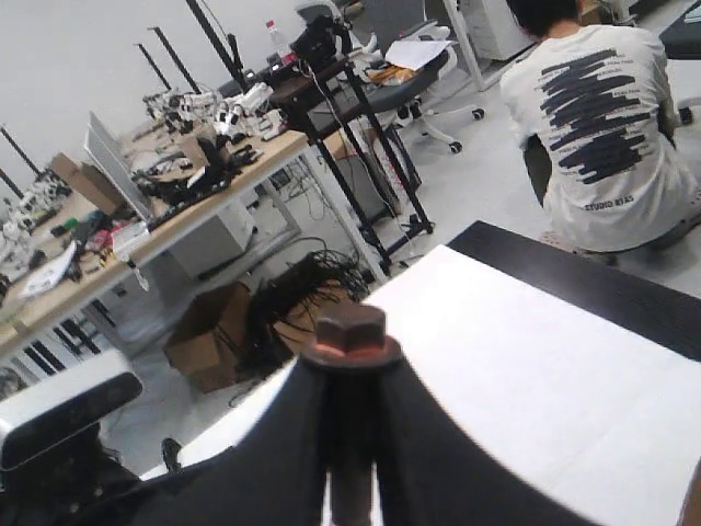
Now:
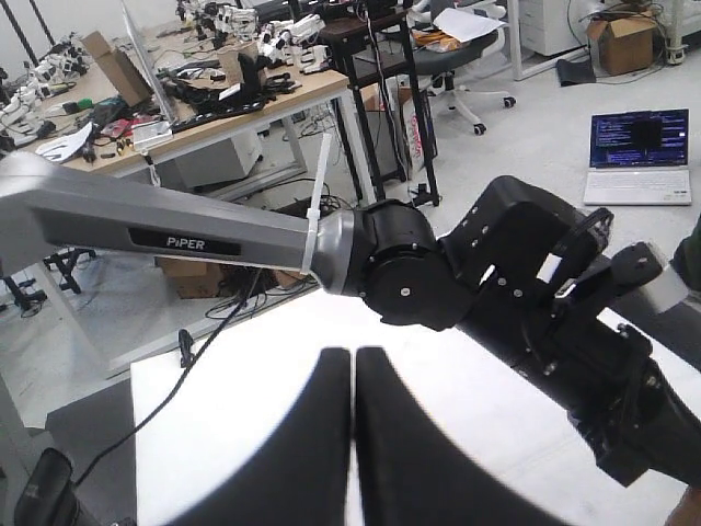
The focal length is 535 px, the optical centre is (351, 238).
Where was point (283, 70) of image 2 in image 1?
[245, 143]
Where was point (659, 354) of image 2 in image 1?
[639, 347]
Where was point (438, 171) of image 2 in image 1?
[426, 198]
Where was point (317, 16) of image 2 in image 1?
[263, 84]
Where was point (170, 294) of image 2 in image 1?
[193, 391]
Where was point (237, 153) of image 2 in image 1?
[229, 232]
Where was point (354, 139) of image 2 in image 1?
[330, 191]
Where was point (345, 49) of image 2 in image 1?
[299, 107]
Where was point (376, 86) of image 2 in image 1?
[340, 133]
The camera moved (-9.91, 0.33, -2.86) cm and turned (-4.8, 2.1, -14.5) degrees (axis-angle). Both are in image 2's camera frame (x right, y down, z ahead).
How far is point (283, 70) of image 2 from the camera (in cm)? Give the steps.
Same point in image 1: (245, 143)
Lens distortion: small
Corrected for the turn = (245, 143) rotated by (4.8, -2.1, 14.5) degrees = (256, 69)
Shift in x = 256 − 283 = -27 px
Pixels from centre = 256 − 351 = -95 px
Depth = (focal length × move right − pixels from centre × move ahead) / shift = (535 × (-9.91) − (-95) × (-2.86)) / (-27) = (-5301.85 − 271.7) / (-27) = -5573.55 / (-27) = 206.4 cm
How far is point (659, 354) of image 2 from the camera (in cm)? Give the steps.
Same point in image 1: (639, 347)
Lens distortion: small
Corrected for the turn = (639, 347) rotated by (4.8, -2.1, 14.5) degrees = (580, 363)
Shift in x = 580 − 659 = -79 px
Pixels from centre = 580 − 351 = 229 px
Depth = (focal length × move right − pixels from centre × move ahead) / shift = (535 × (-9.91) − 229 × (-2.86)) / (-79) = (-5301.85 − (-654.94)) / (-79) = -4646.91 / (-79) = 58.8 cm
